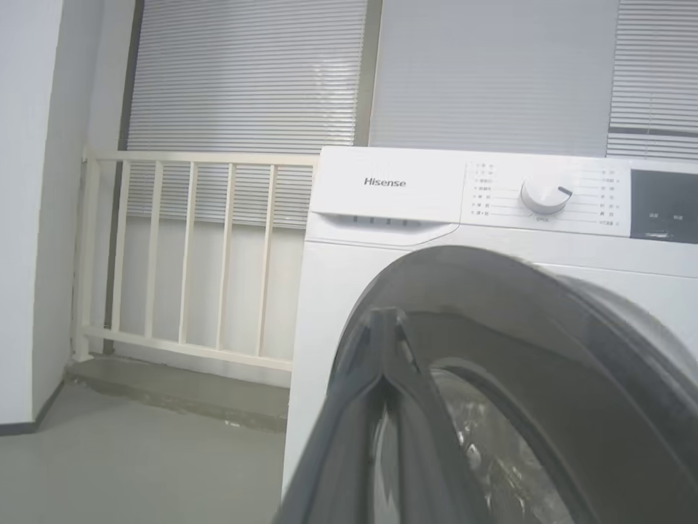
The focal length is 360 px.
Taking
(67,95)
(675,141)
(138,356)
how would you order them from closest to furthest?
(675,141), (67,95), (138,356)

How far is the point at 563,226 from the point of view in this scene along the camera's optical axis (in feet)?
1.24

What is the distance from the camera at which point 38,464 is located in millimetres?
970

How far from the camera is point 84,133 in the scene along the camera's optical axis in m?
1.37

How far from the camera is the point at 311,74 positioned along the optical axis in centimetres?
134.4

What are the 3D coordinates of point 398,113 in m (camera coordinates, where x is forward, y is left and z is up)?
(1.228, -0.170, 0.510)

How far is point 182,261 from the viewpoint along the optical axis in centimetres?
137.6

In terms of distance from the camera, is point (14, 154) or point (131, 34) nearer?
point (14, 154)

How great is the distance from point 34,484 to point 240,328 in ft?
2.06

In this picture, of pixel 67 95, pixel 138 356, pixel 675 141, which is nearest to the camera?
pixel 675 141

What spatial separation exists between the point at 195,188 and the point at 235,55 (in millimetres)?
562

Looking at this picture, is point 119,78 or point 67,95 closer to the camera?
point 67,95

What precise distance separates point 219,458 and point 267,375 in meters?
0.34

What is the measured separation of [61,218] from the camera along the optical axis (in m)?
1.25

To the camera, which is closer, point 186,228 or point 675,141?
point 675,141

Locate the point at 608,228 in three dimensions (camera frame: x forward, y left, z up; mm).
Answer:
(362, -283, 35)

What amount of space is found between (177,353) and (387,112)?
1184 millimetres

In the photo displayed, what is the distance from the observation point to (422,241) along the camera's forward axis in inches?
16.75

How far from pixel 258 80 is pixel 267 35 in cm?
17.9

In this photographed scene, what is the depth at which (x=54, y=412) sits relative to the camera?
1.20 meters

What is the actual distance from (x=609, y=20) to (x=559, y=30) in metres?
0.15

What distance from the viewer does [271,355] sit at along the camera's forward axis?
50.82 inches

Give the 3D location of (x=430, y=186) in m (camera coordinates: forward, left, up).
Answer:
(0.429, -0.099, 0.090)
